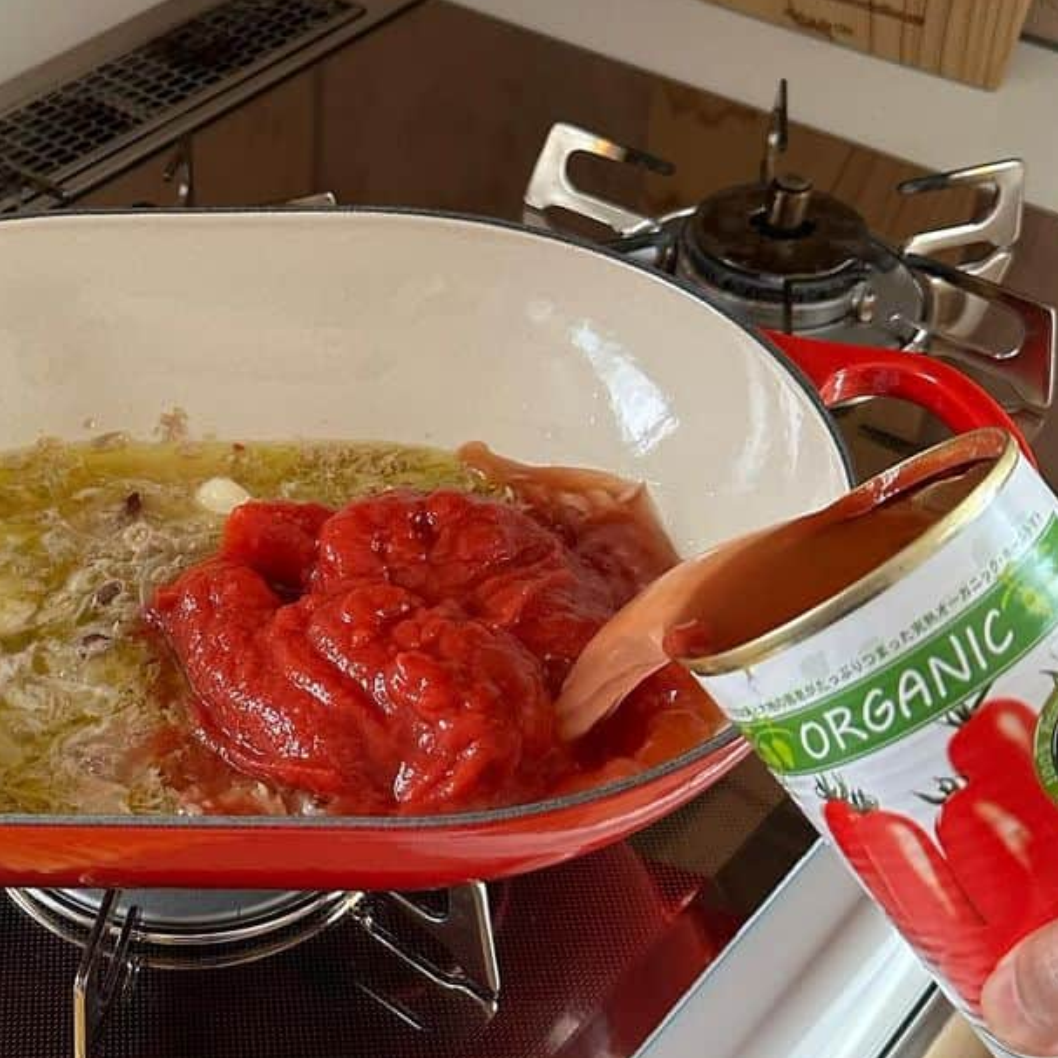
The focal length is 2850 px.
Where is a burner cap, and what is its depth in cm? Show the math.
Pixel: (783, 248)
Edges: (678, 232), (900, 267)
Size in pixels = √((900 - 678)² + (267 - 232)²) = 225 px
Physical size ≈ 6.2 cm
Distance = focal length · physical size / size in pixels = 2850 · 6.2 / 225 = 78.5 cm
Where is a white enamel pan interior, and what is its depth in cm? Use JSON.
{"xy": [129, 361], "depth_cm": 74.6}
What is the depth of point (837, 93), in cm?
91.2
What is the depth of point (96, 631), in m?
0.697
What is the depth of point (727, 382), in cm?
68.0
